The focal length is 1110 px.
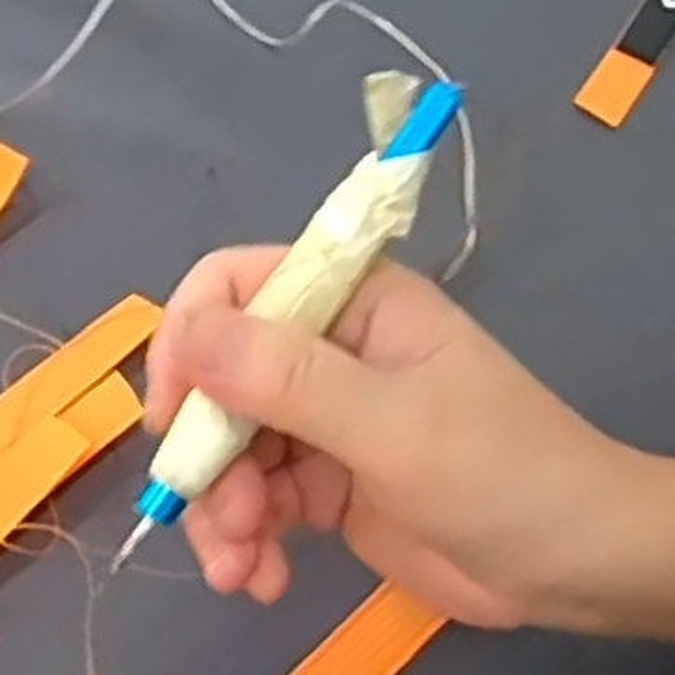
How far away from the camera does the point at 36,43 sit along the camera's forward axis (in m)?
0.437

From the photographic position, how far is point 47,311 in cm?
38.5

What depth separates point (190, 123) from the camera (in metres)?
0.433

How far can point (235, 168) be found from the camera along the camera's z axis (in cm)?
42.6

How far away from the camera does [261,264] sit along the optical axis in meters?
0.269

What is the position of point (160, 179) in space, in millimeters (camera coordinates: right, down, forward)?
(-67, -60, 417)

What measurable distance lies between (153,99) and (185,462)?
0.225m

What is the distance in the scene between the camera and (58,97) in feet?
1.389

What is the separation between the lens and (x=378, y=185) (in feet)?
0.854

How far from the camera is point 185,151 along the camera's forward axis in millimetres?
425

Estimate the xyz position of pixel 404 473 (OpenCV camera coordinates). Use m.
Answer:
(0.014, 0.029, 0.243)

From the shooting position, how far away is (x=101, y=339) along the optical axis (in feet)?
1.209

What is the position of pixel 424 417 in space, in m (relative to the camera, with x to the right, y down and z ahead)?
(0.019, 0.017, 0.244)

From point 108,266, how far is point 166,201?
0.035 meters
